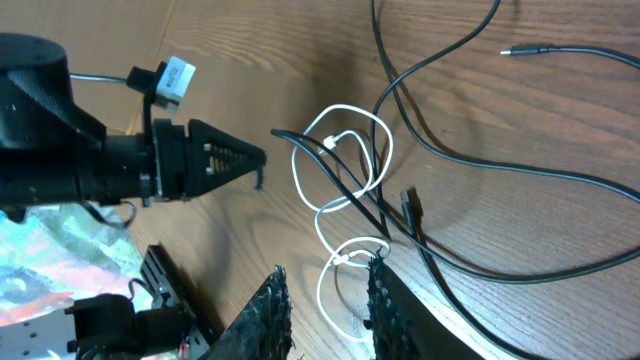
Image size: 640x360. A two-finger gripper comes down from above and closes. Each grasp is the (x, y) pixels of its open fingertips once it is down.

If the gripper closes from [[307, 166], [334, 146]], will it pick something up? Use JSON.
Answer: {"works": true}

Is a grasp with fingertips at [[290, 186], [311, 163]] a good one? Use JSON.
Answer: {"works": false, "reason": "misses"}

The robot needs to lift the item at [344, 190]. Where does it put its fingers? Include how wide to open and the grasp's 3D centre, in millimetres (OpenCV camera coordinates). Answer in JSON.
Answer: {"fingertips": [[309, 161], [320, 141]], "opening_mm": 28, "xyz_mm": [-2, -33, 398]}

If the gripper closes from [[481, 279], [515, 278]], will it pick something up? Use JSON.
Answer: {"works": false, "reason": "too_narrow"}

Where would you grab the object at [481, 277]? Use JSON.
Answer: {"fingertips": [[504, 262], [507, 296]]}

